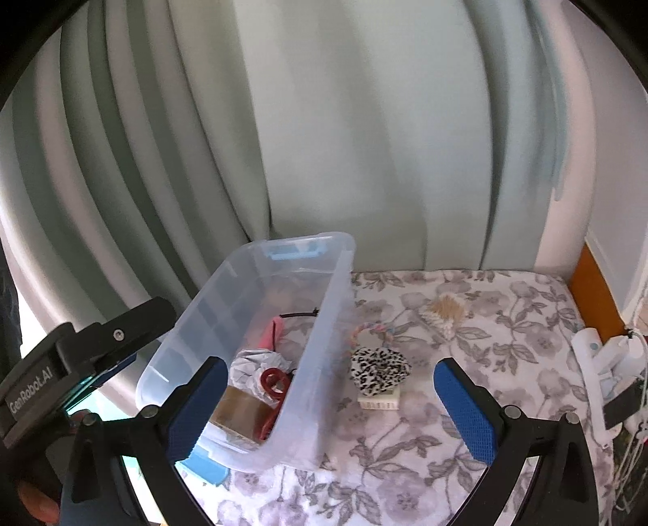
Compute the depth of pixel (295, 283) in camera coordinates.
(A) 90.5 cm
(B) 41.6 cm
B

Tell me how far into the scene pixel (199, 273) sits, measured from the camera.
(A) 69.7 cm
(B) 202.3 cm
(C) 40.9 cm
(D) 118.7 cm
C

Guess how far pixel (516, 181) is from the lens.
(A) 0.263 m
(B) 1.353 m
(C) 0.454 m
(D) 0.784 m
A

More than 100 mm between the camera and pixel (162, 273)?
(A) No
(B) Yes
B

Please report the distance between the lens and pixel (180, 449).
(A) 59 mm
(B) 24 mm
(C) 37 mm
A

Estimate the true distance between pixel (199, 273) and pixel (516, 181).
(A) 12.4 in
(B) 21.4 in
B

